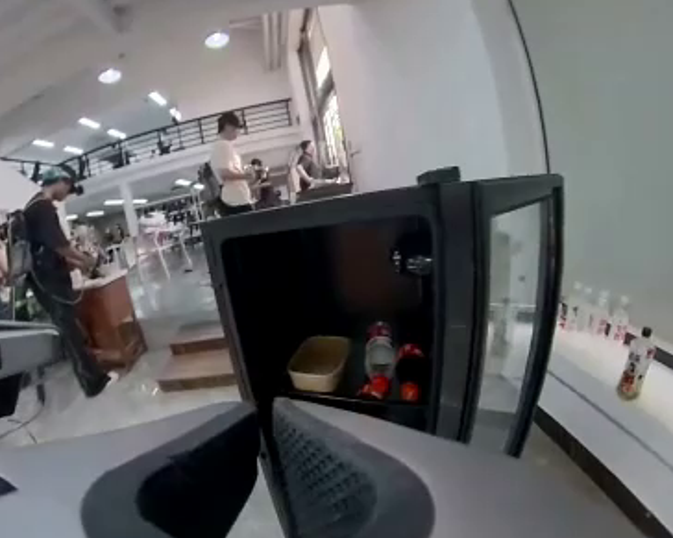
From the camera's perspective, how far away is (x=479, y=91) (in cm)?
134.3

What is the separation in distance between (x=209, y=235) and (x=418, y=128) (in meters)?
2.052

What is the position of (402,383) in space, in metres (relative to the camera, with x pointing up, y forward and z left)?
(-0.236, 0.577, -0.142)

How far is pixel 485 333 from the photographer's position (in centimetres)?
33.8

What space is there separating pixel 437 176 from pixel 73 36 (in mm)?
3575

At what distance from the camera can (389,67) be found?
7.025 ft

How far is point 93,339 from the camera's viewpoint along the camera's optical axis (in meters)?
2.134

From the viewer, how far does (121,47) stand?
177.7 centimetres

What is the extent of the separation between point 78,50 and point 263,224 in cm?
338.8

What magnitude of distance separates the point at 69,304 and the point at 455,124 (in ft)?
9.495

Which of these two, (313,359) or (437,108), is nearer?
(313,359)

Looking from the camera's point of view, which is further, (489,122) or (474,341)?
(489,122)

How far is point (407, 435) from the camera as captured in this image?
3.10 inches

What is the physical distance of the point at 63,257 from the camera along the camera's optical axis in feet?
4.676

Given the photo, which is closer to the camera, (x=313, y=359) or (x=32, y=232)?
(x=313, y=359)

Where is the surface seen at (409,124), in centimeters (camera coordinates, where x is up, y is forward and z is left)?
(113.4, 213.8, -62.2)

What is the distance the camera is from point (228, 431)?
0.260 ft

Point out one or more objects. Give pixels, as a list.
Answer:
- small bottle (631,363)
